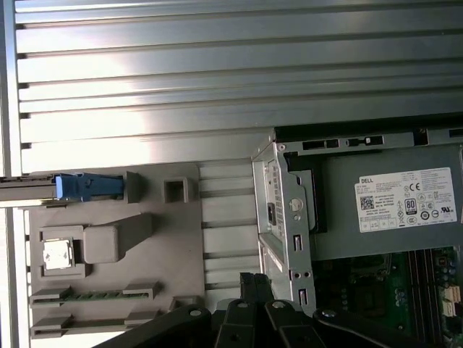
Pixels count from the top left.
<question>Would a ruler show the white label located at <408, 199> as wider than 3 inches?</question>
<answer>No.</answer>
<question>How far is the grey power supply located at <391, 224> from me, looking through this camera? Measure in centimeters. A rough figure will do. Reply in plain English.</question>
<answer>The distance between the lens and the grey power supply located at <391, 224> is 22 centimeters.</answer>
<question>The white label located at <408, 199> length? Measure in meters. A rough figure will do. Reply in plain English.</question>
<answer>A ruler laid along the white label located at <408, 199> would read about 0.08 meters.</answer>
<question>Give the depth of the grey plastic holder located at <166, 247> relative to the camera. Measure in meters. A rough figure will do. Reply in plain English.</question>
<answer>In camera coordinates, the grey plastic holder located at <166, 247> has a depth of 0.36 meters.</answer>
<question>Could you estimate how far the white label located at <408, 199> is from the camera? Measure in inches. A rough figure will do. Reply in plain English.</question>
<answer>Looking through the camera, the white label located at <408, 199> is about 9 inches away.</answer>
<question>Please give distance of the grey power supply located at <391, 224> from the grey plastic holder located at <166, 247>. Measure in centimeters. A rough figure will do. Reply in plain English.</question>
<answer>The vector from the grey power supply located at <391, 224> to the grey plastic holder located at <166, 247> has a length of 26 centimeters.</answer>
